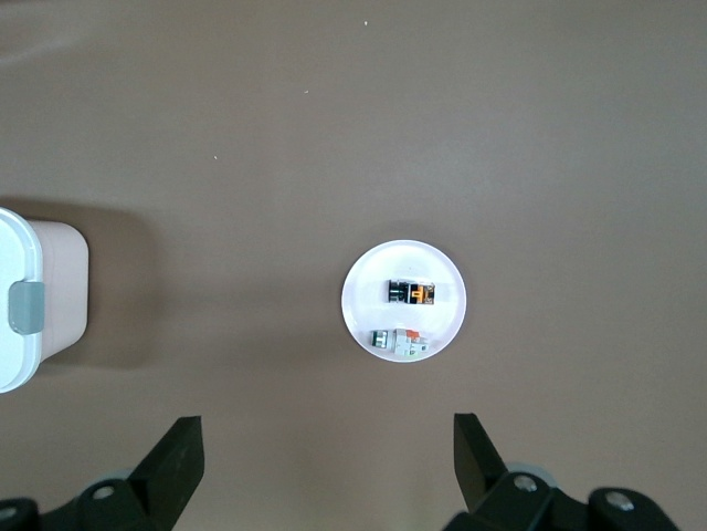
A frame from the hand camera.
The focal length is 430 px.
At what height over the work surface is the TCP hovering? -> I'd estimate 49.2 cm.
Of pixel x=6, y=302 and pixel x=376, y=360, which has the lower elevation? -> Pixel x=376, y=360 is lower.
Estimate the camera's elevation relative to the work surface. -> The camera is at 64.8 cm.
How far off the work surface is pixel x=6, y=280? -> Its height is 15.6 cm.
